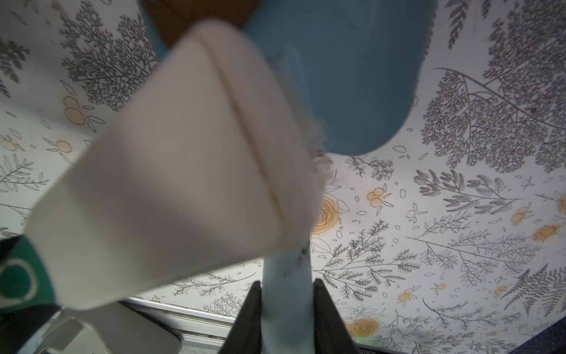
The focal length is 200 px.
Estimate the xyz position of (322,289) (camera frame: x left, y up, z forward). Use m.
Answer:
(-0.016, -0.045, 0.086)

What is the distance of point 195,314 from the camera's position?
22.0 centimetres

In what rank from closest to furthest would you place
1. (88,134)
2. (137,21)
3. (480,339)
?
(137,21) < (88,134) < (480,339)

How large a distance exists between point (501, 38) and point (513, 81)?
0.101 ft

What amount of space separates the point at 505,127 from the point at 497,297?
216 millimetres

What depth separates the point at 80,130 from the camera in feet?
0.43

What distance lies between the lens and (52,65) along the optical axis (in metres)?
0.12

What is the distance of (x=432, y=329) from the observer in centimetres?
26.4

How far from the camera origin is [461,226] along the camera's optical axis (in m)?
0.19

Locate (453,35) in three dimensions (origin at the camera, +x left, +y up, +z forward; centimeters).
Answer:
(-10.2, 8.1, 12.1)

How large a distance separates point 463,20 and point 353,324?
11.36 inches

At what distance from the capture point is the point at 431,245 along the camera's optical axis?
0.642ft

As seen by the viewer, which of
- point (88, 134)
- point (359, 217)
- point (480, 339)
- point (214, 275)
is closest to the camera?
point (88, 134)

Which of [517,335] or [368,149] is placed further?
[517,335]

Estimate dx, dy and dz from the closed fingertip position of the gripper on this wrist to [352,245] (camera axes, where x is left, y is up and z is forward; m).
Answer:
(-0.063, -0.009, 0.094)

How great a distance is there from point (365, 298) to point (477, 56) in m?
0.23

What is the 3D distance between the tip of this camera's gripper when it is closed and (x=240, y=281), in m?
0.12

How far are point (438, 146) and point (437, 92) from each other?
3.8cm

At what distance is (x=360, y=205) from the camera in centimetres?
17.0

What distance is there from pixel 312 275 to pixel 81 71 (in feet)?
0.76

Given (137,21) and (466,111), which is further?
(466,111)

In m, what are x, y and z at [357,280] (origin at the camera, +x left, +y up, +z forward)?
(-0.076, -0.101, 0.212)

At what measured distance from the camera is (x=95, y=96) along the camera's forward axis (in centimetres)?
12.3

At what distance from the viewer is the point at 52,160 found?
0.14 metres

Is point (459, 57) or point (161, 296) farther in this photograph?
point (161, 296)

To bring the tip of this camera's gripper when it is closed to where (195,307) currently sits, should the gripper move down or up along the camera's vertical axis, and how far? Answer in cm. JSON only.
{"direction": "down", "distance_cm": 8.0}

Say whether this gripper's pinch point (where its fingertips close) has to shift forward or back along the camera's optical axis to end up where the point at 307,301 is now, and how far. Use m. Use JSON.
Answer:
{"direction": "back", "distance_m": 0.022}
